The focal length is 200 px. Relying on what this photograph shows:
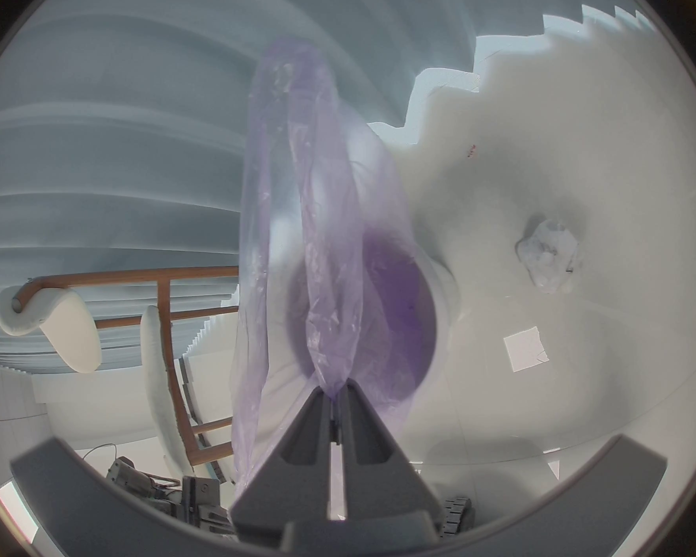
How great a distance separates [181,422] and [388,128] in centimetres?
80.7

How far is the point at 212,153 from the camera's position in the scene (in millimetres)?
346

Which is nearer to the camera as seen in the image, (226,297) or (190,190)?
(190,190)

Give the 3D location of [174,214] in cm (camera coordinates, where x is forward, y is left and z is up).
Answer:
(35.7, 39.0, 14.7)

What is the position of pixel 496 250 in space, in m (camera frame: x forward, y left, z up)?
(0.309, -0.258, 0.048)

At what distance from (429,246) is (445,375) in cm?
25.0

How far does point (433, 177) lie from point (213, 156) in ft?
1.546

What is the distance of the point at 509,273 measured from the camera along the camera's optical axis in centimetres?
29.4

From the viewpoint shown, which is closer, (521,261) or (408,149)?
(521,261)

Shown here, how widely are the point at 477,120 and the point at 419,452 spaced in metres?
0.698

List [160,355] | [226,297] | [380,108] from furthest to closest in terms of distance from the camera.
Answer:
1. [226,297]
2. [380,108]
3. [160,355]

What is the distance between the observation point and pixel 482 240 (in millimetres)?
325

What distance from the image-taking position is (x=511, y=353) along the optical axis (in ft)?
0.911

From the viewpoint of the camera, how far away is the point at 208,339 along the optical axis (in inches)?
52.55

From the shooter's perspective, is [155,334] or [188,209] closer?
[155,334]

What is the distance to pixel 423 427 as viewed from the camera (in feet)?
1.154

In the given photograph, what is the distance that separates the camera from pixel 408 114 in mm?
390

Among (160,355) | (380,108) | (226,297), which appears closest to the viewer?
(160,355)

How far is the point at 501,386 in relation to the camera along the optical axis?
0.279 metres

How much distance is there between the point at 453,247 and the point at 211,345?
1646mm

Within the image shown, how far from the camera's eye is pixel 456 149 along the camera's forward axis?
342mm

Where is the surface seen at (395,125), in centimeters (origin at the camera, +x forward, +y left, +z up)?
(38.4, -10.7, 33.8)

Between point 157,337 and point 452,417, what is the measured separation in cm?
58.6
